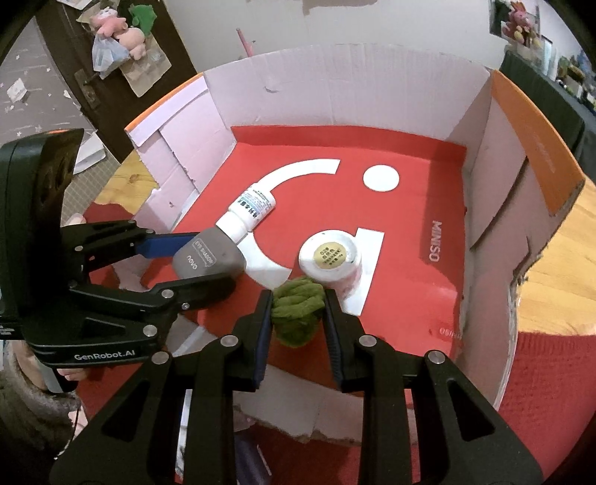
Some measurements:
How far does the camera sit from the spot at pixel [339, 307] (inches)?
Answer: ~3.9in.
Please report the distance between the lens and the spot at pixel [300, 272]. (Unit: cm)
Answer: ~16.1cm.
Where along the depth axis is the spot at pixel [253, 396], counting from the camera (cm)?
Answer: ~8.8cm.
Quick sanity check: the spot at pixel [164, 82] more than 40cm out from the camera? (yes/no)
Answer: Yes.
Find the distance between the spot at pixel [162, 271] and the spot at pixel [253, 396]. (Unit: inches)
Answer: ~5.9in.
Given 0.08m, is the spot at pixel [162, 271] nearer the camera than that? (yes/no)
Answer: No.
